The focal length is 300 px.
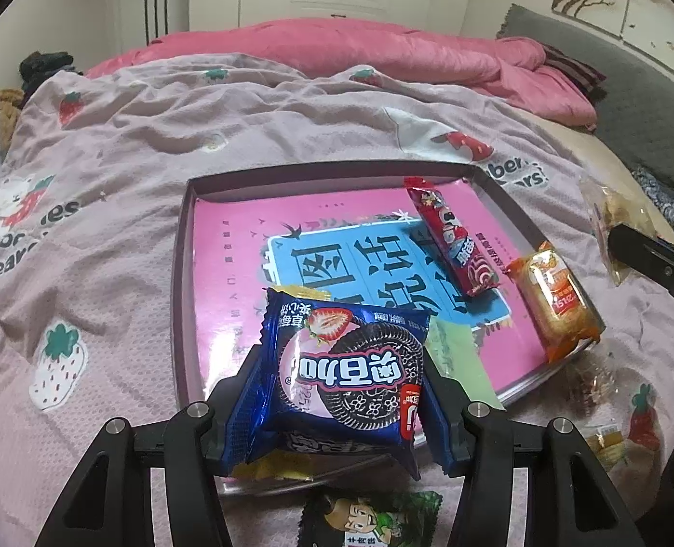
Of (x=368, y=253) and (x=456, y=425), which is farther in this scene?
(x=368, y=253)

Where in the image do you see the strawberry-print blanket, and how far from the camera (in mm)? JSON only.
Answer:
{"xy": [107, 148], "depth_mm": 248}

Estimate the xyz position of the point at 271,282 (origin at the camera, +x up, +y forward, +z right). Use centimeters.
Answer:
(-0.6, 19.9, -4.4)

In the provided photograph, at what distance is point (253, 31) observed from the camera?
0.510m

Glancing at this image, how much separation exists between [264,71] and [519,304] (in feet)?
1.641

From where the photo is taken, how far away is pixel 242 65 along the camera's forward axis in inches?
16.35

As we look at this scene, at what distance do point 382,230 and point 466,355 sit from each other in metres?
0.124

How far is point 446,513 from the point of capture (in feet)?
0.381

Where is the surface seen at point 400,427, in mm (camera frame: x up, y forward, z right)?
(-47, 81, 19)

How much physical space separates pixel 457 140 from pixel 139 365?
0.411 meters

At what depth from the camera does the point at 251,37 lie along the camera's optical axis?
47.8 cm

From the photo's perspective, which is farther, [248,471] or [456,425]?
[248,471]

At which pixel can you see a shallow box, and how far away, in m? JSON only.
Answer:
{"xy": [184, 244], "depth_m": 0.186}

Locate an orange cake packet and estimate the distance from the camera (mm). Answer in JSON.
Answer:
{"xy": [558, 302], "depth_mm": 183}

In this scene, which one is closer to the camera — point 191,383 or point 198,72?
point 191,383

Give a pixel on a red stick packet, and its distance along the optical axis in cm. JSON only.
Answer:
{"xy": [449, 239], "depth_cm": 21.1}

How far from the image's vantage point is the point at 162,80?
0.347 m

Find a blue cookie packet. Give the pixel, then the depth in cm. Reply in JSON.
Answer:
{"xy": [348, 374], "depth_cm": 9.0}

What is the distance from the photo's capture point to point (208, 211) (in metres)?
0.227

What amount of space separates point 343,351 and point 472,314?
145mm

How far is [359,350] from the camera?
0.096m

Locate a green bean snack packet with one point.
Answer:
[372, 533]

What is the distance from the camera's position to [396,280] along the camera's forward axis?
8.41 inches
